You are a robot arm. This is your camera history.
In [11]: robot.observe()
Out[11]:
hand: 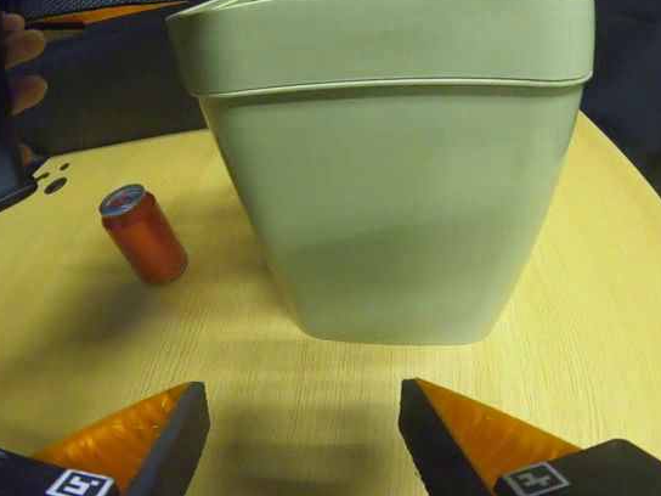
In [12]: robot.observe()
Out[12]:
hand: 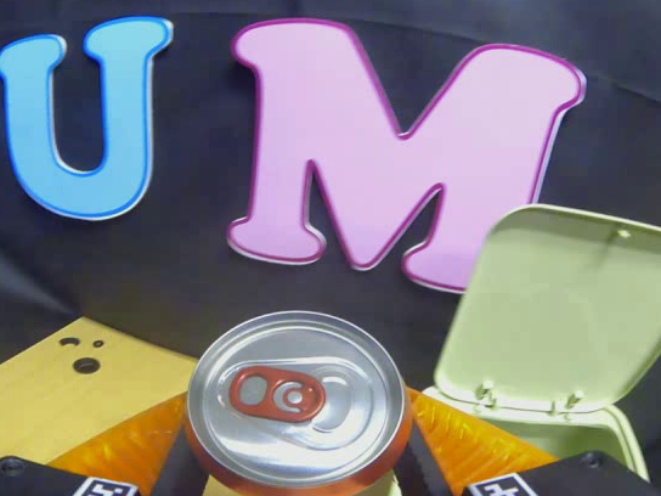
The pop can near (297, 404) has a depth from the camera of 9.0 centimeters.
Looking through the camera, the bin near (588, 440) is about 26.4 centimeters away.
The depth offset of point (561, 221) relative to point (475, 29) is -6.3 centimeters.
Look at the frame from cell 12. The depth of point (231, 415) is 8.8 centimeters.
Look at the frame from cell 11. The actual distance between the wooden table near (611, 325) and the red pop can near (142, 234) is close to 43.9 centimeters.
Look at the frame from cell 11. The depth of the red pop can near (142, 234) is 35.0 centimeters.
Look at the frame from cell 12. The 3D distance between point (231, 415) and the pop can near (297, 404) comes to 1.7 centimeters.
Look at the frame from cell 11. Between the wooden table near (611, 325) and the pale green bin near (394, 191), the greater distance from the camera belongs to the wooden table.
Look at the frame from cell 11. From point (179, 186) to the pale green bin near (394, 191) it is 44.7 centimeters.
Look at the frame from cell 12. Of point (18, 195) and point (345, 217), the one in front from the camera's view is point (345, 217).
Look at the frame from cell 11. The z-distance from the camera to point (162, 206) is 51.2 centimeters.
